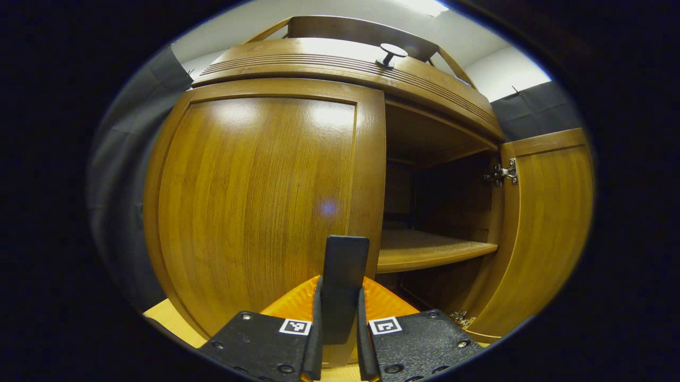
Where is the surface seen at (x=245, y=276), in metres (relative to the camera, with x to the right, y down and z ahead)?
(-0.093, 0.093, 0.132)

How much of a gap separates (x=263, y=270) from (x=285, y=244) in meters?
0.041

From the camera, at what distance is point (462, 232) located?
0.919 ft

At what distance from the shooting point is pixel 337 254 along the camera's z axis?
0.117 m

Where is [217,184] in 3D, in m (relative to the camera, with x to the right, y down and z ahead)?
(-0.119, -0.010, 0.135)

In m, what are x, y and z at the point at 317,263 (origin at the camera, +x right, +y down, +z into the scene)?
(-0.019, 0.071, 0.140)

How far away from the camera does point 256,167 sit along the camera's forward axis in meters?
0.141

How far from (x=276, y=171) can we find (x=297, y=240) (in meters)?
0.072

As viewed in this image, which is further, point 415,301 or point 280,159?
point 415,301

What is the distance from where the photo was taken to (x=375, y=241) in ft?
0.475

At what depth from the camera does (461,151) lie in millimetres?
257

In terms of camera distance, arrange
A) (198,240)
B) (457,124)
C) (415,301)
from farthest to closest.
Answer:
(415,301)
(457,124)
(198,240)

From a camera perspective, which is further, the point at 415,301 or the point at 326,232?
the point at 415,301

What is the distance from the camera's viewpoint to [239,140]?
0.454ft

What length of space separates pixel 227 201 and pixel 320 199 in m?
0.089

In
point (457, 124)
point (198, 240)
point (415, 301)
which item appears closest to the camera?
point (198, 240)

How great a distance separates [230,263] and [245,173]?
0.337ft

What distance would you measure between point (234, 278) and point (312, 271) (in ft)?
0.284

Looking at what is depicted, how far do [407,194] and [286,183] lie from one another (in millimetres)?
449

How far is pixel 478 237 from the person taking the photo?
0.761ft

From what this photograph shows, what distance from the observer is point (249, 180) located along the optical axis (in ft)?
0.458

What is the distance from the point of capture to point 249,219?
138mm

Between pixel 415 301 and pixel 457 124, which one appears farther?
pixel 415 301
